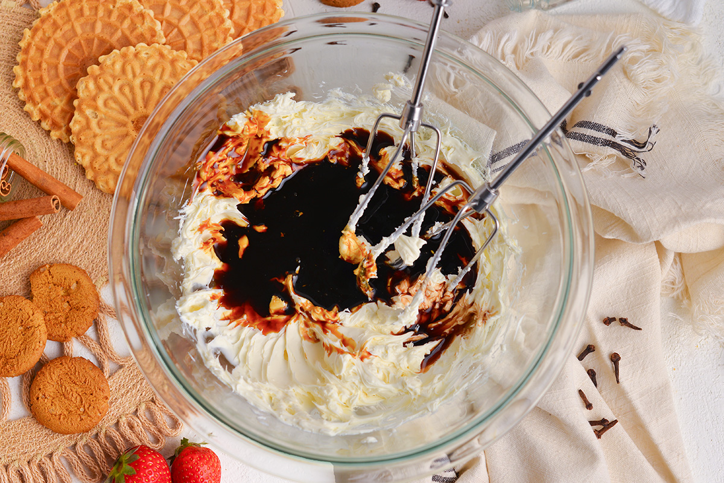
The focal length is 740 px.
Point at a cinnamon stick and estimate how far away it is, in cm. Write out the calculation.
Pixel: (44, 181)
Edges: (8, 158), (77, 203)
Apparent size = √((77 − 8)² + (203 − 158)²) = 82 px
Actual size ≈ 5.2 cm
Depth = focal length × actual size ÷ apparent size = 740 × 5.2 ÷ 82 = 46.9 cm
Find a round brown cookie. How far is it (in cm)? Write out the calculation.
Pixel: (69, 395)
Edges: (30, 404), (108, 386)
Apparent size = √((108 − 30)² + (404 − 386)²) = 80 px
Actual size ≈ 5.0 cm
Depth = focal length × actual size ÷ apparent size = 740 × 5.0 ÷ 80 = 46.2 cm
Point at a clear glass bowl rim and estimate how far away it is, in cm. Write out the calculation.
Pixel: (456, 439)
Edges: (112, 233), (586, 298)
Apparent size = √((586 − 112)² + (298 − 233)²) = 478 px
Actual size ≈ 26.7 cm
Depth = focal length × actual size ÷ apparent size = 740 × 26.7 ÷ 478 = 41.3 cm
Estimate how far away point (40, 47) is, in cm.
46.6
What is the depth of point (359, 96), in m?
0.451
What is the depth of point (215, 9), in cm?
46.9
